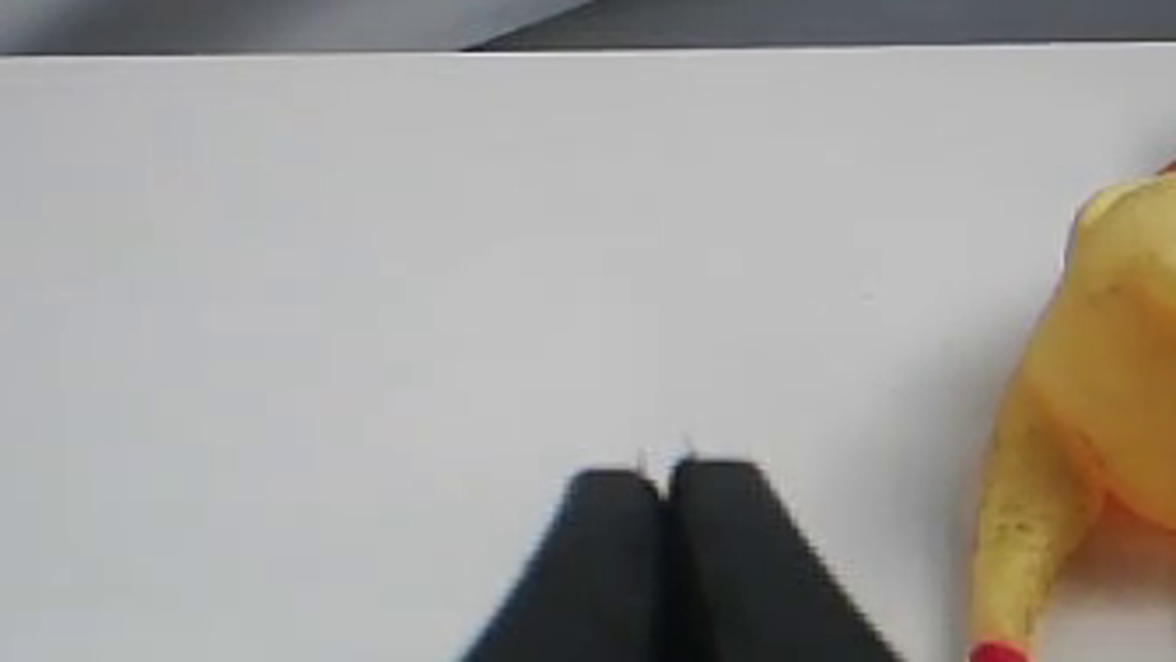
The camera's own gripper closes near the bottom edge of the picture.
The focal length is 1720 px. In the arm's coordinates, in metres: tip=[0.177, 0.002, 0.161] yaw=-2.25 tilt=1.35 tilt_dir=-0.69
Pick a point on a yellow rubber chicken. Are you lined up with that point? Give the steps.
Yellow rubber chicken: at (1156, 331)
Where the gripper would land if lowered vertically: below the picture
Gap right in the picture ≈ 0.108 m
Gap up in the picture ≈ 0.208 m
Picture right, in the arm's axes = (cos(yaw), sin(yaw)) = (cos(-2.25), sin(-2.25)) = (-0.628, -0.778)
Picture up, in the arm's axes = (-sin(yaw), cos(yaw)) = (0.778, -0.628)
Move = gap right × picture right + gap up × picture up = 0.108 × (-0.628, -0.778) + 0.208 × (0.778, -0.628) = (0.094, -0.215) m
Target = tip + move = (0.177, 0.002) + (0.094, -0.215) = (0.271, -0.213) m
Length of the move = √(0.094² + (-0.215)²) = 0.235 m
Lined up (within 0.02 m)? 0.235 ≥ 0.02, so no
